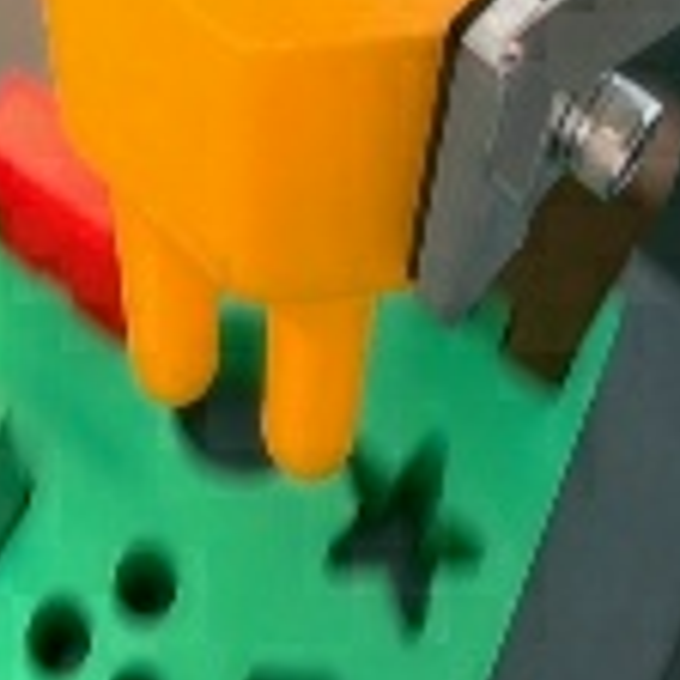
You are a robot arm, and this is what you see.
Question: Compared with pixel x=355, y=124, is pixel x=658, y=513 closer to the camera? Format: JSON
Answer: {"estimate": false}

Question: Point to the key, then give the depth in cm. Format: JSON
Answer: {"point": null, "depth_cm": null}

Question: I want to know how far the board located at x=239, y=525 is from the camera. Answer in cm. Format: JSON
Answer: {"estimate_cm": 33.4}

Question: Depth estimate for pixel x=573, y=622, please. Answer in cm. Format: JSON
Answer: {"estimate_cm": 39.2}

